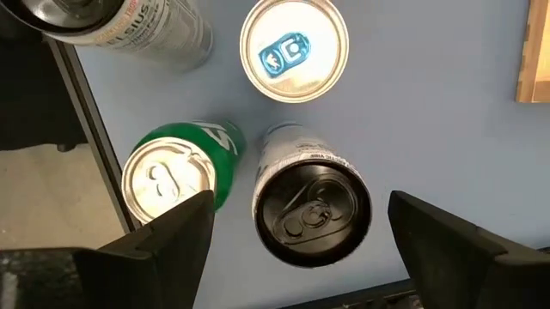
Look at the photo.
<question>A sideways reach starts at the green can at (173, 175) and ends at the black-topped can at (311, 210). Which image direction is that, left or right?</question>
<answer>right</answer>
<question>With a barrier placed midway between the black-topped can at (311, 210) and the green can at (173, 175), which side of it in the image, left or right, would the arm reach to grab the black-topped can at (311, 210)?</question>
<answer>right</answer>
